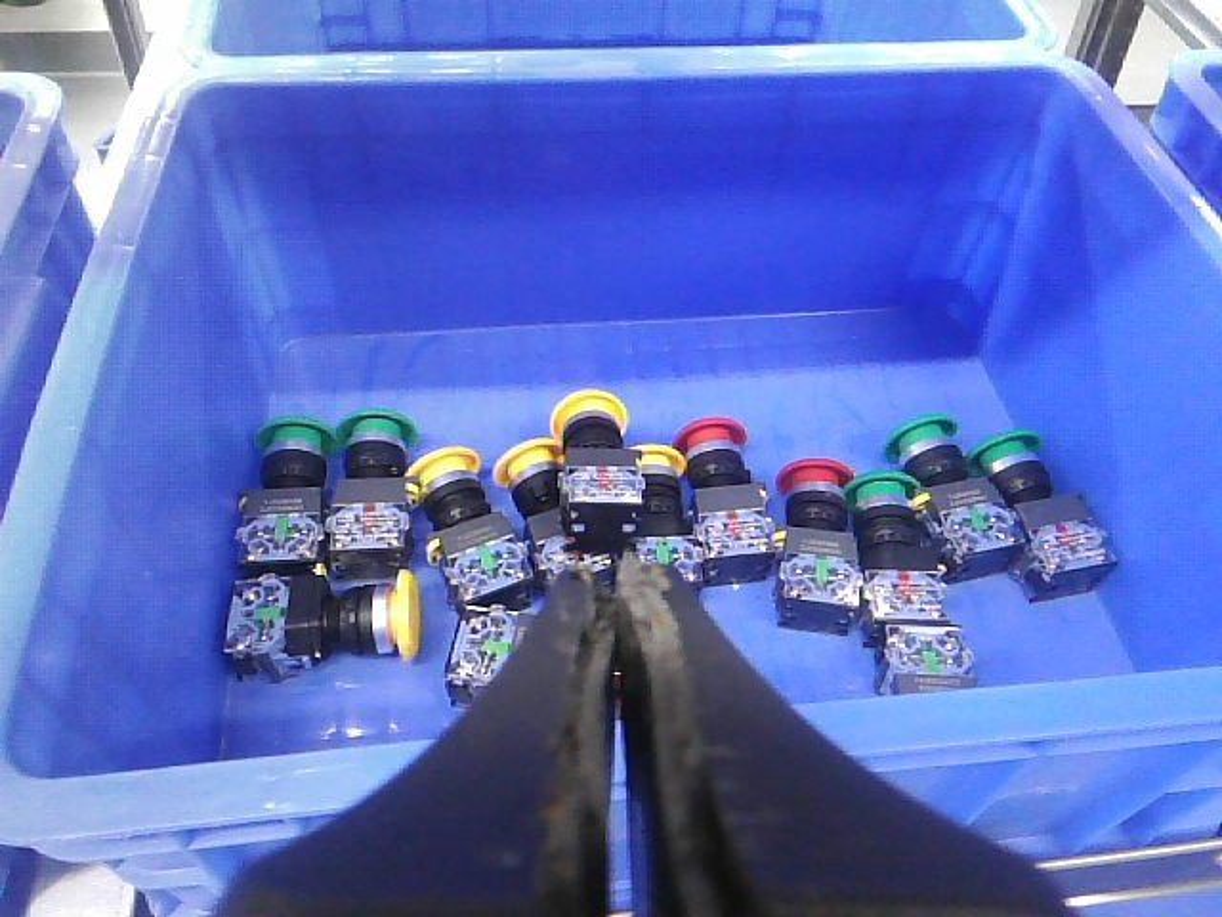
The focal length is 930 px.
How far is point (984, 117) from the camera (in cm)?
46.6
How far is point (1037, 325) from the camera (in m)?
0.484
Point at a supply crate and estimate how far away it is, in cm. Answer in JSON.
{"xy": [44, 224], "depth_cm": 37.3}
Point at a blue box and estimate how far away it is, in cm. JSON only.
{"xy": [231, 29], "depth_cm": 47.6}
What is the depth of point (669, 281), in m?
0.529
